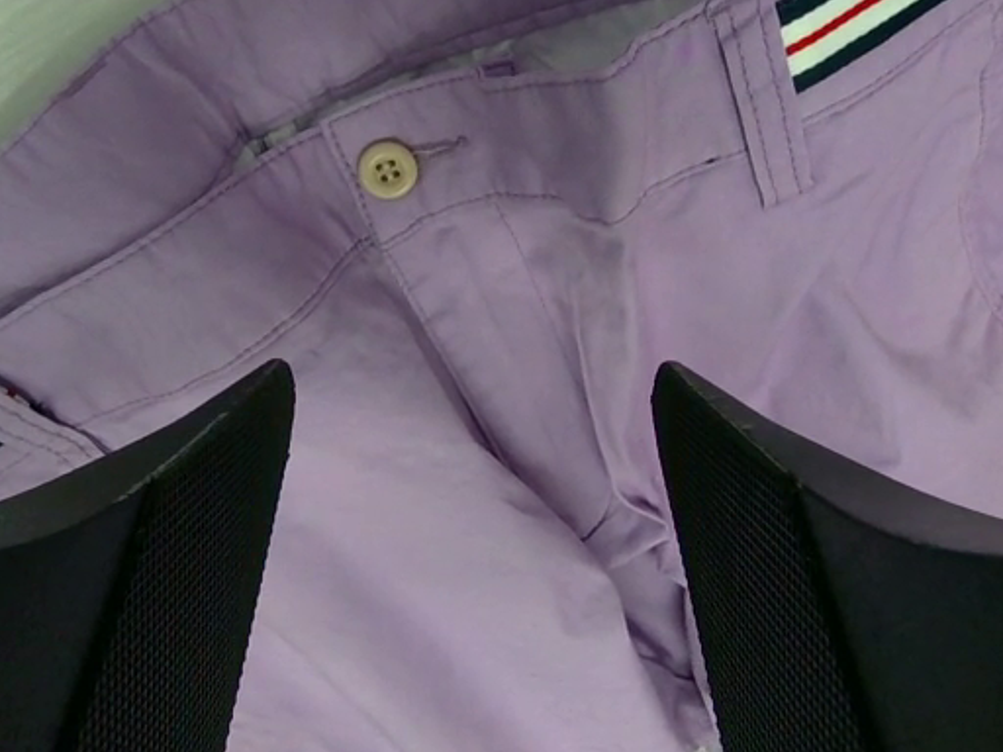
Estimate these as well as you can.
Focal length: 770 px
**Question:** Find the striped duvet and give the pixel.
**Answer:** No striped duvet in view.

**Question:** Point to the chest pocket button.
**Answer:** No chest pocket button in this image.

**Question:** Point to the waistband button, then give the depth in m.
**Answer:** (386, 167), 0.195 m

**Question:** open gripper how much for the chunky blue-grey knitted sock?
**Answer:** Can't see any chunky blue-grey knitted sock.

